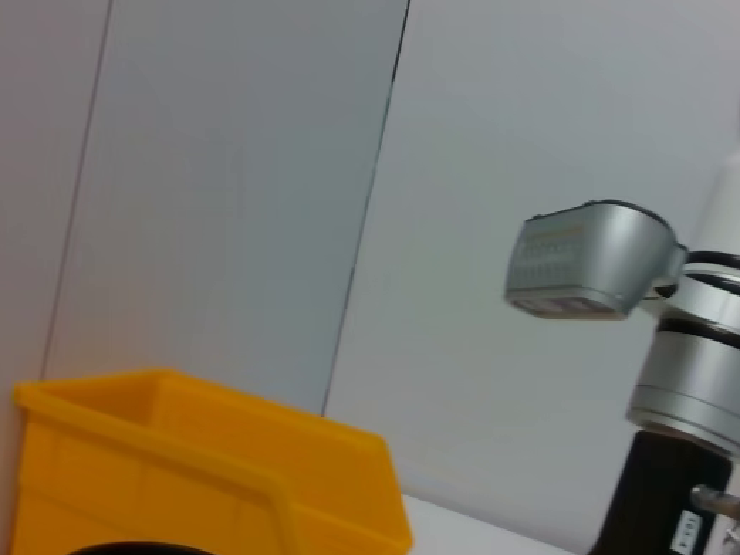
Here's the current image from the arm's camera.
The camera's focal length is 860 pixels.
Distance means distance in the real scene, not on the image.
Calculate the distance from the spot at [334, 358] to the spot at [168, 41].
42 cm.

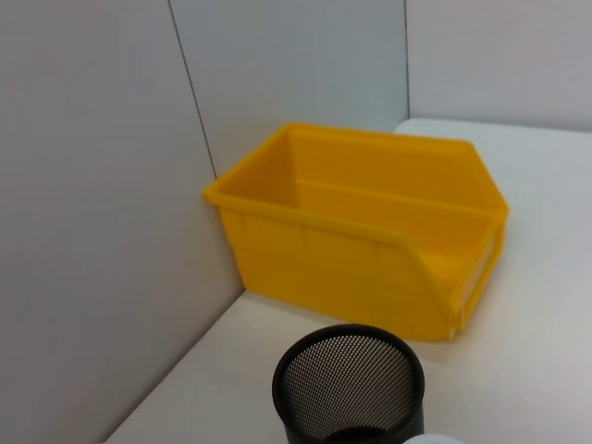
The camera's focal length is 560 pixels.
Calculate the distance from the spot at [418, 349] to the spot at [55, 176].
30 cm.

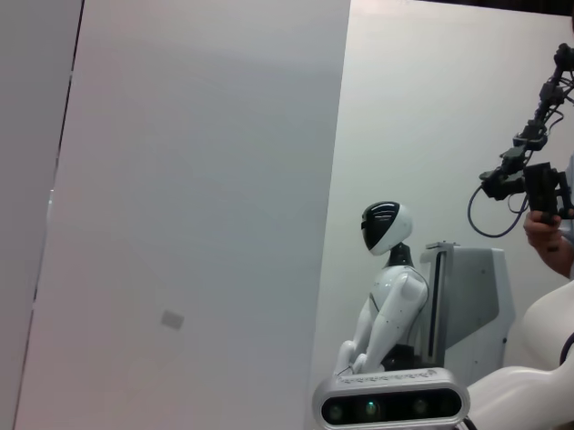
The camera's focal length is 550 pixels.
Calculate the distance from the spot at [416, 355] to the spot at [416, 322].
12 cm.

